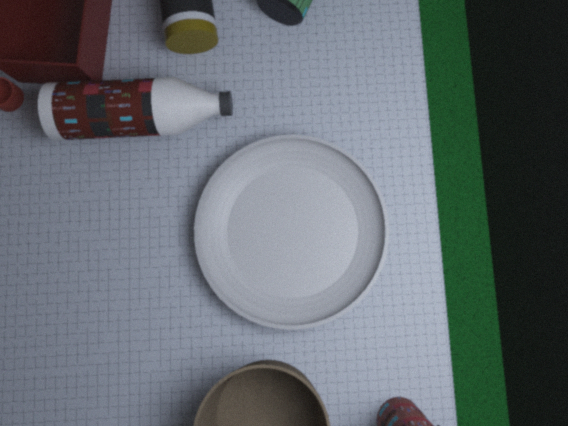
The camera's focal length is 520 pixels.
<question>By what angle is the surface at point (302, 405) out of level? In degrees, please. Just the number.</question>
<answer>0</answer>
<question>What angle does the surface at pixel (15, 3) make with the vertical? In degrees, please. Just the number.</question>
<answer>0</answer>
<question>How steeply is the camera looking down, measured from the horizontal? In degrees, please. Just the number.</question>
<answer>83</answer>
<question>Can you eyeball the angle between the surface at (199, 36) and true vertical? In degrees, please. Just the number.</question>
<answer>0</answer>
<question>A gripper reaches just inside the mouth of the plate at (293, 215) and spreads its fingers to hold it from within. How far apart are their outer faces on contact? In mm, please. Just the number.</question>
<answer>223</answer>
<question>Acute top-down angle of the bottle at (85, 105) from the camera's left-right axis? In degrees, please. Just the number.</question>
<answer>3</answer>
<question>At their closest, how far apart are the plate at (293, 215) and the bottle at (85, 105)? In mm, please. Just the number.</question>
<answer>41</answer>
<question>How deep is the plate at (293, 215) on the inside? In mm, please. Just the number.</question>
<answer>25</answer>
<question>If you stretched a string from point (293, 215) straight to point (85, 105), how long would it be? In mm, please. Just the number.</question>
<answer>274</answer>
